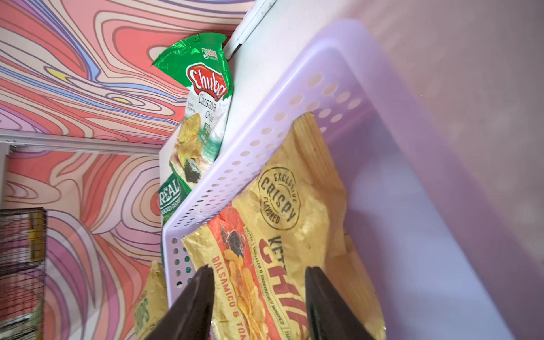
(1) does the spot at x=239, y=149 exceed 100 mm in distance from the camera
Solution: yep
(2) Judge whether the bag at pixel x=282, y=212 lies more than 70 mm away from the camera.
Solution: yep
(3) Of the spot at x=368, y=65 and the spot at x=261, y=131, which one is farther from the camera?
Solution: spot at x=261, y=131
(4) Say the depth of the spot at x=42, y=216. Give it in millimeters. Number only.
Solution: 450
